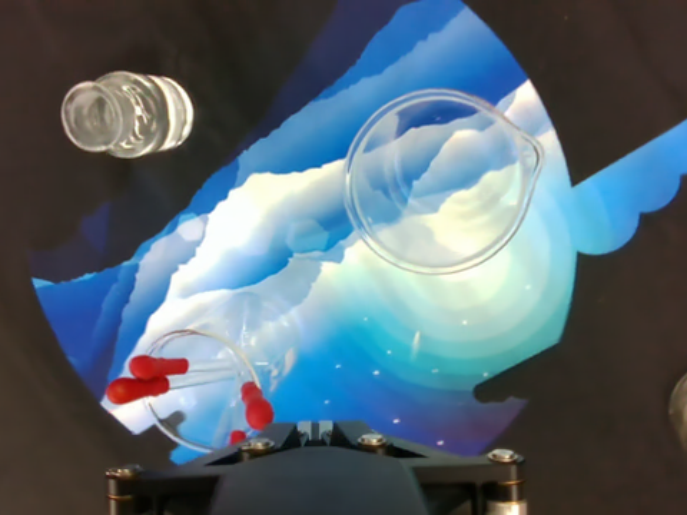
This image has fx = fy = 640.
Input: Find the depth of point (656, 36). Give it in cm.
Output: 33.4 cm.
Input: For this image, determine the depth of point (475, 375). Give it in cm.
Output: 40.1 cm.
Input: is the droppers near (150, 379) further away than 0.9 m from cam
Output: No.
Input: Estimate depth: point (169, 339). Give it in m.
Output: 0.446 m.
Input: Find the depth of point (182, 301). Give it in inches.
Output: 17.2 in.
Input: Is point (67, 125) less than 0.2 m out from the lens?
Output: No.
